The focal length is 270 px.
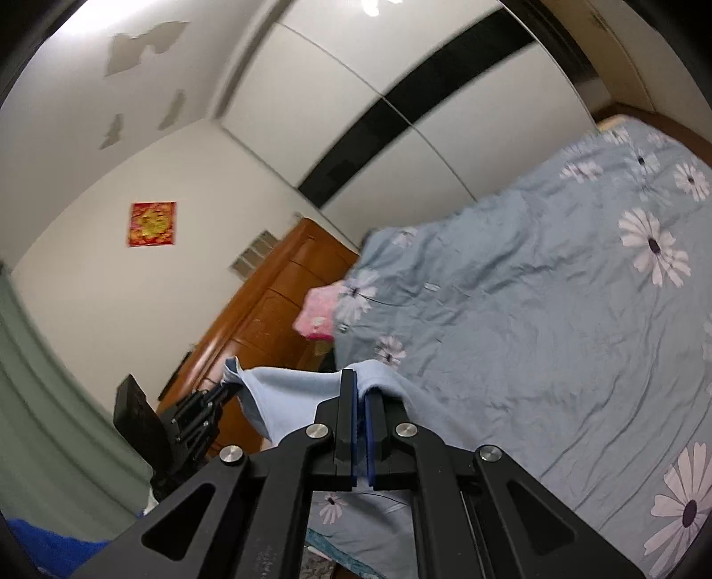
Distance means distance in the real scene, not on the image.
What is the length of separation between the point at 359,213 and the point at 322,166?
44.3cm

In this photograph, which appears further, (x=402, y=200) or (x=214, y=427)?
(x=402, y=200)

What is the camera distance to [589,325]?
1.434ft

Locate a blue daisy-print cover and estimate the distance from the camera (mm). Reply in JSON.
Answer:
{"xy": [556, 321], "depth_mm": 524}

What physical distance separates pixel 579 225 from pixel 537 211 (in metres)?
0.167

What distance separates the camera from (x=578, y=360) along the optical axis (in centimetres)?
42.3

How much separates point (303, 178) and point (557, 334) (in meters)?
1.896

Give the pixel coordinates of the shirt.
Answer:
(293, 392)

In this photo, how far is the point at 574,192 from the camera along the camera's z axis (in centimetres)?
60.3

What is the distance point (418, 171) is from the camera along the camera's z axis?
1496mm

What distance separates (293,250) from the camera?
5.614 ft

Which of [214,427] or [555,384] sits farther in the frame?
[555,384]

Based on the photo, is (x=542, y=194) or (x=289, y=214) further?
(x=289, y=214)

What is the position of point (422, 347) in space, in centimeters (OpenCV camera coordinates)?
(21.7, 12.8, 86.1)

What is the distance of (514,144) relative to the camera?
1.097 meters

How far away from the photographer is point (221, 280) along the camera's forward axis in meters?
1.483

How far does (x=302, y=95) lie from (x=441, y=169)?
1.000 metres

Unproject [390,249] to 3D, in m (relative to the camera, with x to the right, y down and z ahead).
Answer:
(0.139, -0.240, 1.096)

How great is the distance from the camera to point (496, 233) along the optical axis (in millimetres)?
763
